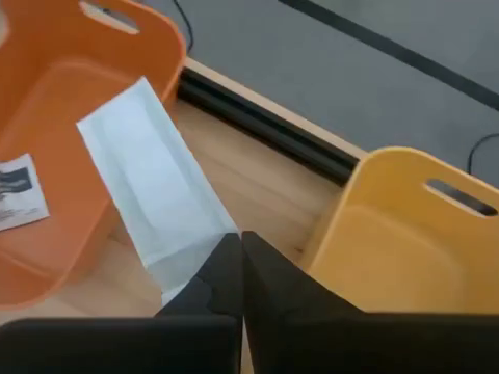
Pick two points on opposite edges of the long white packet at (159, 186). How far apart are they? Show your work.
Physical size ~ 3.2 cm
Opposite edges: (120, 211), (197, 164)
Size in pixels = sqrt((197 - 120)**2 + (211 - 164)**2) = 90 px
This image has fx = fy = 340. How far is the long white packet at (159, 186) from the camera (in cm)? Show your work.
Depth = focal length * physical size / size in pixels = 340 * 3.2 / 90 = 12.1 cm
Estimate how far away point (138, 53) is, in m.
0.259
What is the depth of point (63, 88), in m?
0.288
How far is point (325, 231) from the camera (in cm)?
19.5
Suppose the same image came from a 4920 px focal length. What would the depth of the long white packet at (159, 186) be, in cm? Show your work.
Depth = focal length * physical size / size in pixels = 4920 * 3.2 / 90 = 174.9 cm
